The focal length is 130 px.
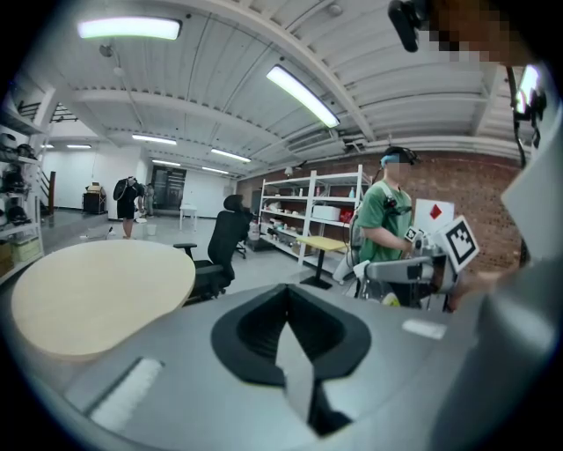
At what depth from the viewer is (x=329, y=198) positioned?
7.047 ft

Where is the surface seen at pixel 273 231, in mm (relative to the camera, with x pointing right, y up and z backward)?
(-252, -312, -3766)

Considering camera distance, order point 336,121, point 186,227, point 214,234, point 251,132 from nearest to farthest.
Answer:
point 214,234
point 336,121
point 251,132
point 186,227

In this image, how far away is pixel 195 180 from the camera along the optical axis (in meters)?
5.164

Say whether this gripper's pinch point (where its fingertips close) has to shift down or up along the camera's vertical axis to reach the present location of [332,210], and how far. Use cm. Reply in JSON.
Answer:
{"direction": "up", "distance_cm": 22.5}

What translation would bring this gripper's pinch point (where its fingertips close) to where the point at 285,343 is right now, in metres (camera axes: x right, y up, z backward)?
(0.023, -1.047, -0.818)

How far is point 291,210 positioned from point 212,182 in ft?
13.794

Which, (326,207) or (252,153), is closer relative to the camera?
(326,207)

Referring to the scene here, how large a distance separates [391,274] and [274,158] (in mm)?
4625

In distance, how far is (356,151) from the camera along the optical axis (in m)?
2.187

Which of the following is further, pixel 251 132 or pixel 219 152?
pixel 219 152

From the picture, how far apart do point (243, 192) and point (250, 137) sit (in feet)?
10.614

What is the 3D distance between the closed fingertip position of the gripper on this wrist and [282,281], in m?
1.917

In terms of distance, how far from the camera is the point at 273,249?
10.676 feet

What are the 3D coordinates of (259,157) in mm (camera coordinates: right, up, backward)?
(-767, 2116, -4175)

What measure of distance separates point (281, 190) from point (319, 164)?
57.27 inches

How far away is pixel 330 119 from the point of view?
1.450m

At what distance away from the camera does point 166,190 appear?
4.676 m

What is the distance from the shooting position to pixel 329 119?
1459 mm

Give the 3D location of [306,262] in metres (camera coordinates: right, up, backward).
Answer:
(0.513, -0.890, -2.666)

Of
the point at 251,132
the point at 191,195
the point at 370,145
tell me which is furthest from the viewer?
the point at 191,195

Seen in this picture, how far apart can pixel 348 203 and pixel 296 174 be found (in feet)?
6.011

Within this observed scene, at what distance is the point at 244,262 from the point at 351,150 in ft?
9.765

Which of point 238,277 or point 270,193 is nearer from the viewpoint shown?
point 238,277

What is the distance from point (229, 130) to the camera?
2.601 m

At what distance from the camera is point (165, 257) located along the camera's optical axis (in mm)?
593

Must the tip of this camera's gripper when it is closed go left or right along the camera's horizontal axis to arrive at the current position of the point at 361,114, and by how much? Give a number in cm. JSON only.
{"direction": "right", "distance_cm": 116.5}
